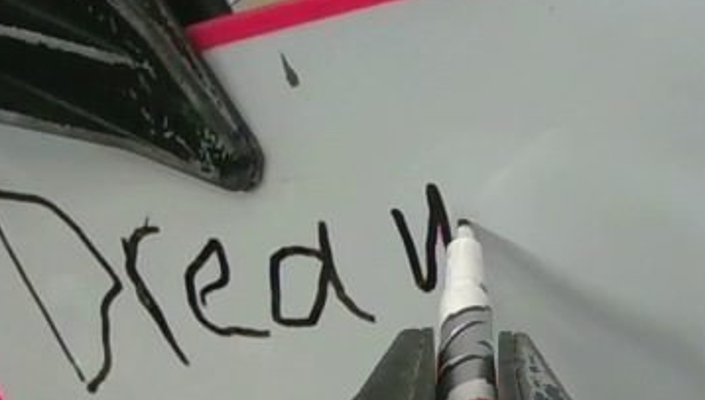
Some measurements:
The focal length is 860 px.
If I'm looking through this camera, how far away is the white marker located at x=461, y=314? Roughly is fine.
About 151 mm from the camera.
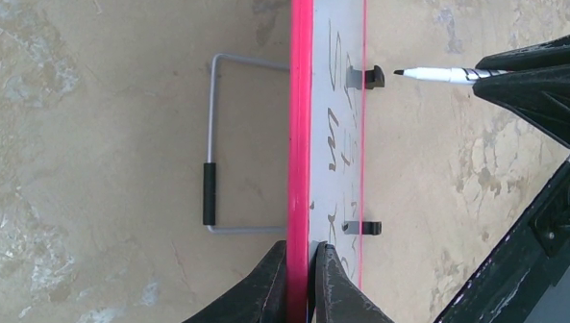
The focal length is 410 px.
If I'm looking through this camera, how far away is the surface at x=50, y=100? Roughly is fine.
About 319 mm from the camera.
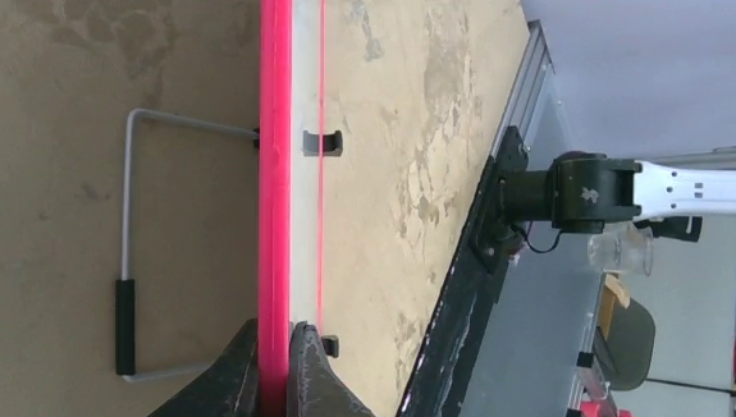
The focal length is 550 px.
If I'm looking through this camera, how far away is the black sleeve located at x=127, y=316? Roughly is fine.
About 289 mm from the camera.
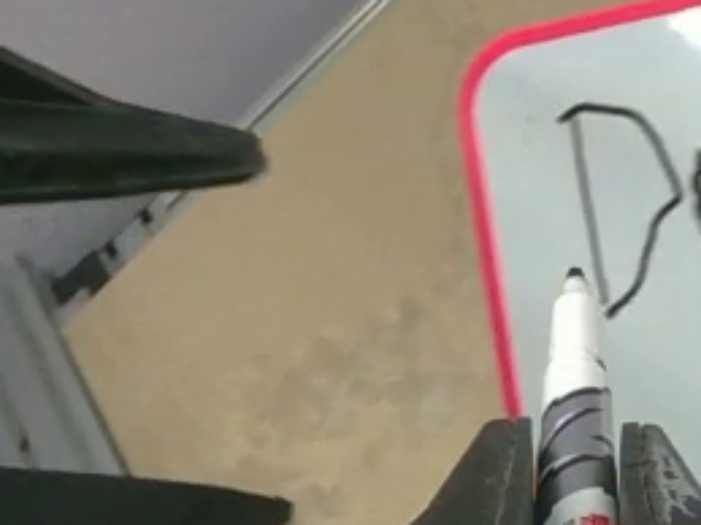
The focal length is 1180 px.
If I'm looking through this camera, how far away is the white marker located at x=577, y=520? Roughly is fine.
About 121 mm from the camera.
